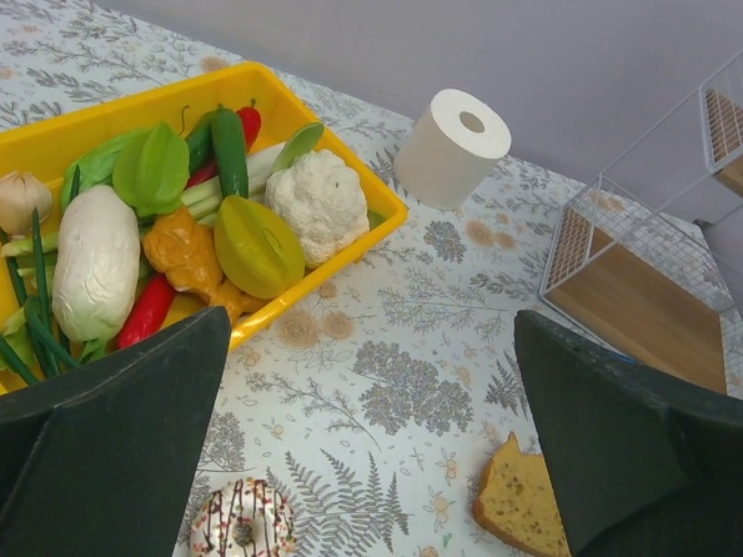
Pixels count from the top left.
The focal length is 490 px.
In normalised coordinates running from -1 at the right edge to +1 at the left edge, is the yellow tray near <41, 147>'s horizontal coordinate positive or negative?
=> positive
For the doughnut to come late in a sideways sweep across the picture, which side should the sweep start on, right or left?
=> right
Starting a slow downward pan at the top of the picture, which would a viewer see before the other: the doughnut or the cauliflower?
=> the cauliflower
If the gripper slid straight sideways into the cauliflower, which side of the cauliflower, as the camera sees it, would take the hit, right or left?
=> right
